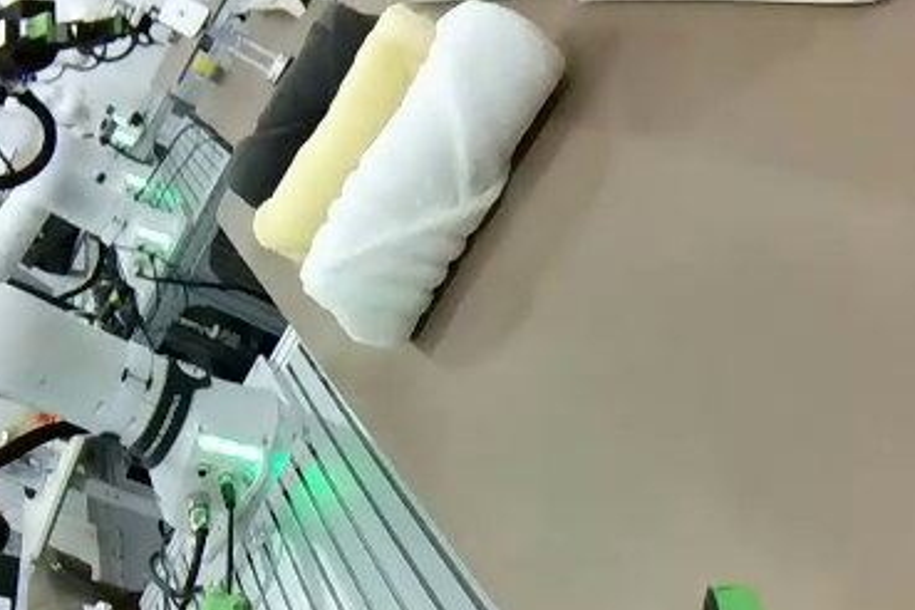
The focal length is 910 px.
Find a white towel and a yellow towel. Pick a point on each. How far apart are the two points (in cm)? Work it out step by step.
White towel: at (427, 182), depth ~ 50.6 cm
Yellow towel: at (288, 219), depth ~ 65.4 cm
Offset in the image plane ~ 11.5 cm
Depth offset = 65.4 - 50.6 = 14.8 cm
Total distance = sqrt(offset in the image plane**2 + depth offset**2) = sqrt(11.5**2 + 14.8**2) = 18.7 cm
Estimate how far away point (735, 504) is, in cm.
32.5
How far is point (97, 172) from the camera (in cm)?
198.7
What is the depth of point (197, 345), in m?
2.00
